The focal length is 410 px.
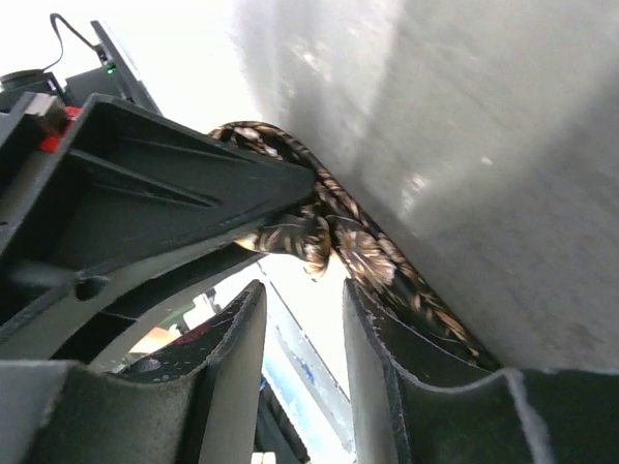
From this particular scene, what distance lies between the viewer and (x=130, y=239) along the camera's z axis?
125mm

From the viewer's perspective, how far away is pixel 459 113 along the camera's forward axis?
3.08 inches

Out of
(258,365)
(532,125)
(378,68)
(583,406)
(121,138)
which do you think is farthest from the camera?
(121,138)

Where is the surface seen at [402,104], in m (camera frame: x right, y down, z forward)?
(0.021, -0.029, 0.092)

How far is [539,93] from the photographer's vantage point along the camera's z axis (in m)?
0.062

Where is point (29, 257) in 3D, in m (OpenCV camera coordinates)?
(-0.079, 0.007, 0.114)

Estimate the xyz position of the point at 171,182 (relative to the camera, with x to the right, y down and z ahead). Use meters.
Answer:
(-0.046, -0.017, 0.136)

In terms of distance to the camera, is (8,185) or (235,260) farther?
(235,260)

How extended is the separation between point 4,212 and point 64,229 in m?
0.016

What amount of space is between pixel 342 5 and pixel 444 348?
0.296 ft

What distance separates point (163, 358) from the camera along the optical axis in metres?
0.079

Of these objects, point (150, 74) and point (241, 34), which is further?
point (150, 74)

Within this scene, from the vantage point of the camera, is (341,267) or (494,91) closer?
(494,91)

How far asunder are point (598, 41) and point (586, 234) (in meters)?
0.030

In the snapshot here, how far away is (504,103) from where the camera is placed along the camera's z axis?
0.225 feet

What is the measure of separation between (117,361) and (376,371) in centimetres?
11.3

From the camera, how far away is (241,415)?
0.289ft

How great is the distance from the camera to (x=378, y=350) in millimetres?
83

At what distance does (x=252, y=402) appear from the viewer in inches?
4.06

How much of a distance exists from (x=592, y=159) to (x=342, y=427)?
33.2 centimetres

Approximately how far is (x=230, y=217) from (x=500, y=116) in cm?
8.5

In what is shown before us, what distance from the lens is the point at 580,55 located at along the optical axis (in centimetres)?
5.5

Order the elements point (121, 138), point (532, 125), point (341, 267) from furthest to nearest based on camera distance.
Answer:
point (341, 267)
point (121, 138)
point (532, 125)
